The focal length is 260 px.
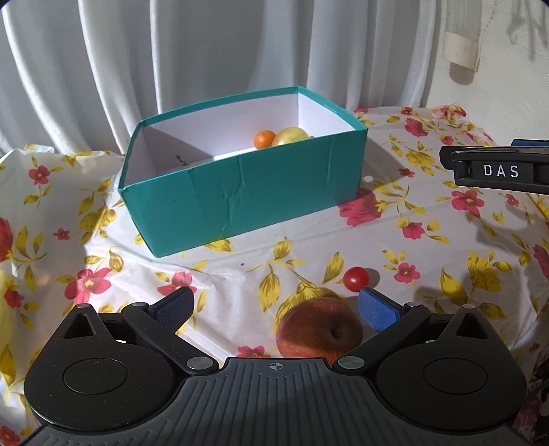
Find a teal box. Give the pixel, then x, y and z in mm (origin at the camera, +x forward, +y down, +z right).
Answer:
[240,196], at (273, -33, -36)

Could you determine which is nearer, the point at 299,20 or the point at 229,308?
the point at 229,308

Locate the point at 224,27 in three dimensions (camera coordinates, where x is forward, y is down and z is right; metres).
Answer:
(0.382, -0.387, -0.097)

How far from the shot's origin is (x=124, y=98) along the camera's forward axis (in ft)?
1.255

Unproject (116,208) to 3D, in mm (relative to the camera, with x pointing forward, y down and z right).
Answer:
(369, -31, -263)

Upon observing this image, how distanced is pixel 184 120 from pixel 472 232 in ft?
1.580

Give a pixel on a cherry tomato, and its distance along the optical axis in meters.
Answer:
[356, 278], 0.240 meters

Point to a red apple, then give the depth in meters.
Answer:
(319, 331), 0.172 meters

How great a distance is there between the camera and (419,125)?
52.4 centimetres

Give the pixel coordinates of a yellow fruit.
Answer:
[292,136]

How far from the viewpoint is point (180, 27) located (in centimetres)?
33.8

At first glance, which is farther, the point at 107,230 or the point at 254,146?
the point at 254,146

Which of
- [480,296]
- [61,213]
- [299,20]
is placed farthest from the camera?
[299,20]

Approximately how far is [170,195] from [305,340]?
0.604ft

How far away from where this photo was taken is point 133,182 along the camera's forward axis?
0.279m

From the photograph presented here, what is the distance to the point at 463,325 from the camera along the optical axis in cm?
7.0

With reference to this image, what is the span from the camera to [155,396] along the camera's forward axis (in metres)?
0.045

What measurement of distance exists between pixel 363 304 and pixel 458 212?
30.9 centimetres

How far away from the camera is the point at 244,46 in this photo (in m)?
0.427

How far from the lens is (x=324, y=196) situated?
32.1 cm

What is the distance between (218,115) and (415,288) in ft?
1.269
